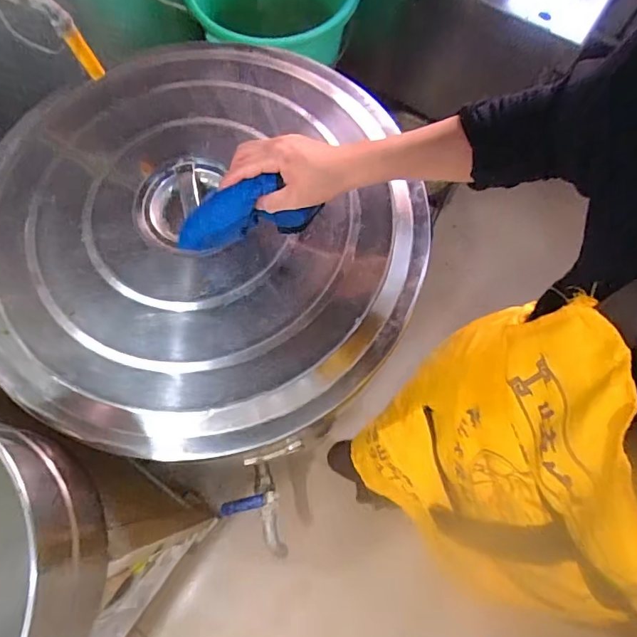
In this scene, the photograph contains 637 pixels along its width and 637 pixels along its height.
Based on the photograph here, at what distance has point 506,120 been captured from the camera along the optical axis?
18.54 inches

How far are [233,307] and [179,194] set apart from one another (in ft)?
0.62

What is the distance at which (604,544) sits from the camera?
32.9 cm

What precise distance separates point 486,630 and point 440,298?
0.93 m

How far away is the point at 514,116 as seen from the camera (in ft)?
1.54

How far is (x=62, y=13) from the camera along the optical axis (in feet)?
1.57

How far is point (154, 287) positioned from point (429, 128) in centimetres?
37.0

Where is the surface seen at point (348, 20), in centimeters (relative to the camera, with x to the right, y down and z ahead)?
(6.5, -64.8, 101.3)

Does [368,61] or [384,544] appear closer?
[368,61]

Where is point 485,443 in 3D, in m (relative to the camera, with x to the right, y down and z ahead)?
(0.161, 0.120, 0.492)

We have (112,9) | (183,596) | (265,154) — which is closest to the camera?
(265,154)

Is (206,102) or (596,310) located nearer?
(596,310)

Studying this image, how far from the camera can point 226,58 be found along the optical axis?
719 millimetres

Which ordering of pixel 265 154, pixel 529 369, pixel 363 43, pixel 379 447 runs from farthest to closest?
pixel 363 43, pixel 379 447, pixel 265 154, pixel 529 369

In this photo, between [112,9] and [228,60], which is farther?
[112,9]

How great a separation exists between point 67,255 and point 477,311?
1.38m

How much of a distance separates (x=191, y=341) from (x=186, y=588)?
0.98 meters

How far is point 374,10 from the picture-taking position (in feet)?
3.50

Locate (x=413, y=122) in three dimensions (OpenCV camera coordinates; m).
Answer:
(0.266, -0.556, 1.346)

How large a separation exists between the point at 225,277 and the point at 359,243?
0.18 meters

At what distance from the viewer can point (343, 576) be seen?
1346 millimetres

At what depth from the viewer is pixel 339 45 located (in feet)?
3.53

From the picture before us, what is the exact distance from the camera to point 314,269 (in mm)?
627
